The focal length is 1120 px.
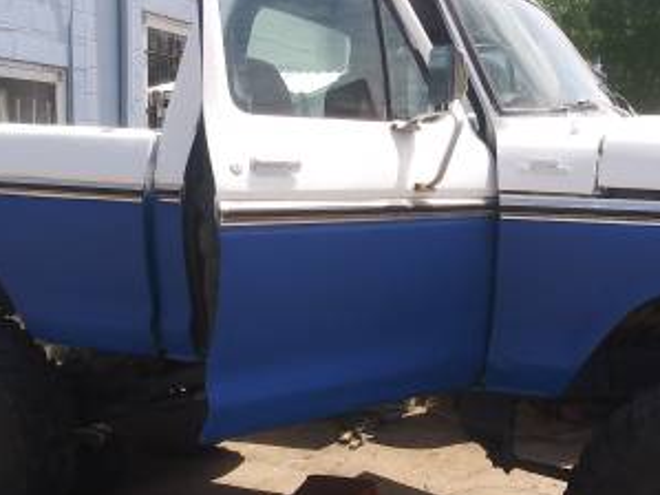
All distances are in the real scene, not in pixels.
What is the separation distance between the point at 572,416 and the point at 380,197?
1096 millimetres

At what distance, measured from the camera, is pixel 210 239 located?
362 centimetres

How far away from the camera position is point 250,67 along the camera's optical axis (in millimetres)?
3611

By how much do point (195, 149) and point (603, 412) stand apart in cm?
167

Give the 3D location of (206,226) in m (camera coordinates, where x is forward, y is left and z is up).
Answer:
(3.63, 0.40, 0.07)

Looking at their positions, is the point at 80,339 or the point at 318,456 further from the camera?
the point at 318,456

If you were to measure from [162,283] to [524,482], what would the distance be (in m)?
2.54

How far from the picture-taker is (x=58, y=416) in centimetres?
413

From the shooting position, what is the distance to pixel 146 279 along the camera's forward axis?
12.2ft

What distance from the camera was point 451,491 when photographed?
5338 millimetres

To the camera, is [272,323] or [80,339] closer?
[272,323]

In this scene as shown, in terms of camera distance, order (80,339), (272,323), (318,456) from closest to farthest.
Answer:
1. (272,323)
2. (80,339)
3. (318,456)

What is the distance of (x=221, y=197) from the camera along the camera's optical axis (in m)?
3.15

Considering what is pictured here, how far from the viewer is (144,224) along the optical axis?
3686mm

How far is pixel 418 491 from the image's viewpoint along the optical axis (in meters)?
5.33

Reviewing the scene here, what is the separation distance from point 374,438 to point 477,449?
57 centimetres

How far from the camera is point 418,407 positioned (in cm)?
414

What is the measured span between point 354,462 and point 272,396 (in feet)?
8.25

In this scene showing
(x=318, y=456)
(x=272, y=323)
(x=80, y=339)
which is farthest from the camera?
(x=318, y=456)

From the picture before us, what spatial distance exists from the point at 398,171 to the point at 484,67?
704mm

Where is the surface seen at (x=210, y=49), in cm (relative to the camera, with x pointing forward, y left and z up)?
(337, 36, 59)

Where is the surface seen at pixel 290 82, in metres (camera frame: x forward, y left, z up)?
(3.73, 0.13, 0.54)
